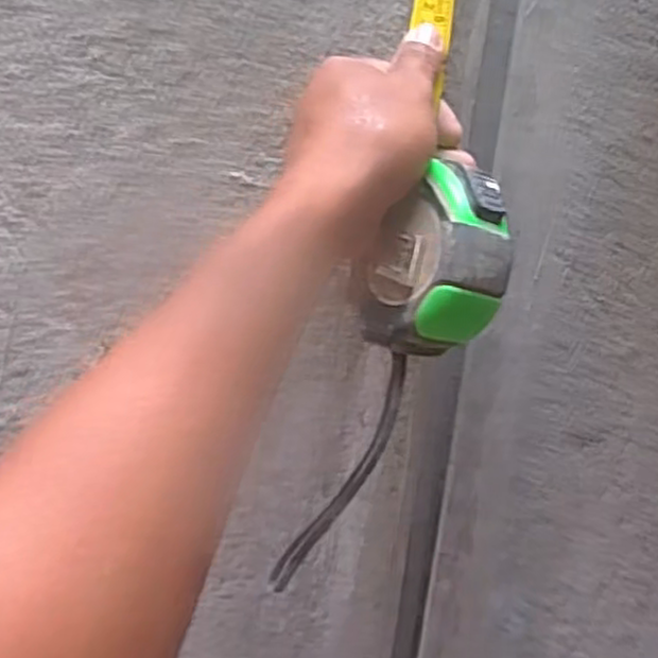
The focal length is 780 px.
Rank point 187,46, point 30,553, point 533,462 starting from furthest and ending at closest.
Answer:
1. point 533,462
2. point 187,46
3. point 30,553

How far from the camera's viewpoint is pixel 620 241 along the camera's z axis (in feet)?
1.38

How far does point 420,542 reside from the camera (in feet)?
1.61

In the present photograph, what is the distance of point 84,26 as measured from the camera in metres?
0.41

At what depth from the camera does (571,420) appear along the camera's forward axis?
449 millimetres

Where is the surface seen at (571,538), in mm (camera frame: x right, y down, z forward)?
(142, 117, 468)

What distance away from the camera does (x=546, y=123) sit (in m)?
0.40

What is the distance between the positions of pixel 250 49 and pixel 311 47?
33 mm

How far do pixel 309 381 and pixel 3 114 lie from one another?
220mm

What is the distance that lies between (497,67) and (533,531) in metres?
0.26

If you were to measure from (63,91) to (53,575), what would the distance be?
27.8 centimetres

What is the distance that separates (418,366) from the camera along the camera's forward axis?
1.478 ft

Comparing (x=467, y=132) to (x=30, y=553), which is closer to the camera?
(x=30, y=553)

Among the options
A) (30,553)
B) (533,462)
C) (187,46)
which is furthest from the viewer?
(533,462)

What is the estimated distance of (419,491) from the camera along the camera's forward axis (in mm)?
475

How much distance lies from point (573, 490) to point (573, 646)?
0.09 m

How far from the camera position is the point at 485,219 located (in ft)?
1.10

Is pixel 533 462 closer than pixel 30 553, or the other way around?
pixel 30 553

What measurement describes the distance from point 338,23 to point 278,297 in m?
0.19

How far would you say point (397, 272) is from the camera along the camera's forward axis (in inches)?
13.80

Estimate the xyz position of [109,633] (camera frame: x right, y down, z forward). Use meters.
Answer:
(-0.056, 0.077, 0.236)

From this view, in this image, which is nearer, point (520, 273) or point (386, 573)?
point (520, 273)

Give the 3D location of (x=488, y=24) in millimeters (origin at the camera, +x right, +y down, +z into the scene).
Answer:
(87, -165, 396)
